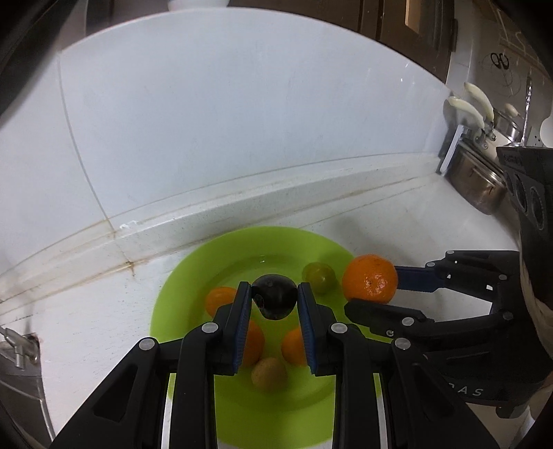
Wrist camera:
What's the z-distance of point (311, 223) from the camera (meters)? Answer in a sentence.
The camera is separated from point (311, 223) by 0.279 m.

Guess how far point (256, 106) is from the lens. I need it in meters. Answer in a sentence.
From where the picture was taken, point (256, 106) is about 0.179 m away.

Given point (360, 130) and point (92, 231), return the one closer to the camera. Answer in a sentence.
In the depth comparison of point (360, 130) and point (92, 231), the closer one is point (92, 231).

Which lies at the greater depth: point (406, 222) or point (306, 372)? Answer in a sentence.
Comparing point (406, 222) with point (306, 372), the object at greater depth is point (406, 222).

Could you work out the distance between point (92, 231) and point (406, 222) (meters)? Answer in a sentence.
As the crow flies, point (92, 231) to point (406, 222) is 0.436 m.

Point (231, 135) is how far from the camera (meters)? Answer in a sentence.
The camera is separated from point (231, 135) by 0.190 m.

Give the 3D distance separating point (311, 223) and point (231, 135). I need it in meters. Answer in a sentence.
The segment joining point (311, 223) and point (231, 135) has a length of 0.153 m.

